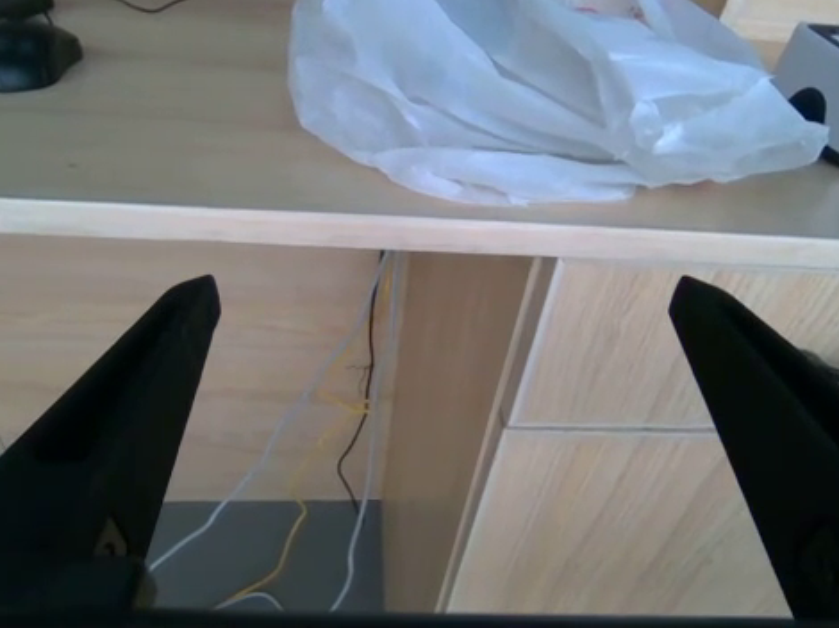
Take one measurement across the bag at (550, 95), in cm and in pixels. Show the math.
True size ~ 24.3 cm
Edges: (291, 95), (780, 95)
Apparent size = 780 - 291 = 489 px
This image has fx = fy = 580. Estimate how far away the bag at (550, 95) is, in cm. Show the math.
Distance from the camera = focal length * true size / apparent size = 580 * 24.3 / 489 = 28.8 cm
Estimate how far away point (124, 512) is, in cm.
8.2
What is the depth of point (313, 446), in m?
1.046
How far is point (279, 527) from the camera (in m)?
1.086
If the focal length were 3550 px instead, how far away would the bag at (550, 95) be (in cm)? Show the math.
Distance from the camera = focal length * true size / apparent size = 3550 * 24.3 / 489 = 176.4 cm
